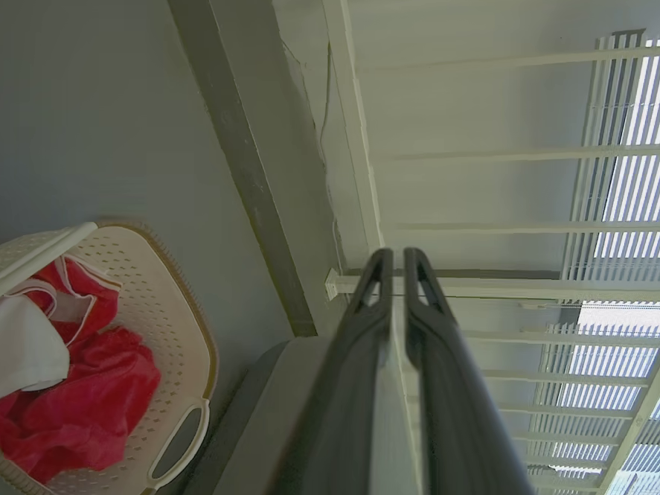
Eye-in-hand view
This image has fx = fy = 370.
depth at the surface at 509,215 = 952 millimetres.
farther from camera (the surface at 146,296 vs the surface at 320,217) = The surface at 320,217.
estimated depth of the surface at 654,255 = 864 millimetres.
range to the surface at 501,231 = 841 millimetres.
